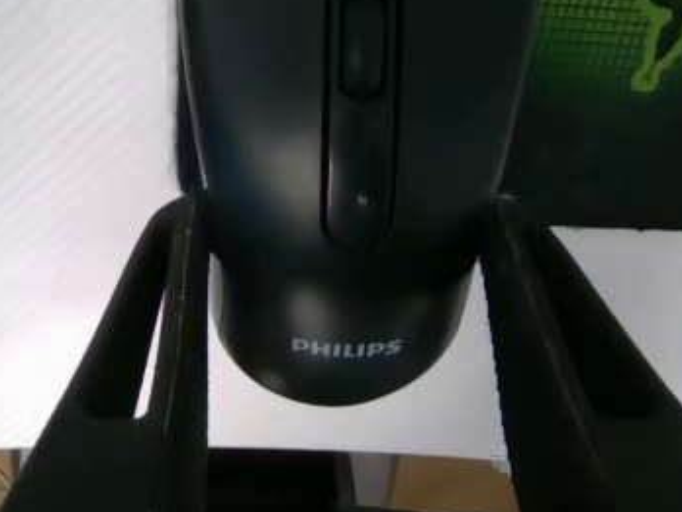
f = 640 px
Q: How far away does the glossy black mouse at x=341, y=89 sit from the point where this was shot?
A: 97 millimetres.
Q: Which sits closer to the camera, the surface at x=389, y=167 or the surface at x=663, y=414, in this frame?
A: The surface at x=663, y=414.
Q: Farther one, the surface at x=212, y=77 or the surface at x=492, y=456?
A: The surface at x=492, y=456.
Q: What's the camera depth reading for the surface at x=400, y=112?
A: 100 millimetres.
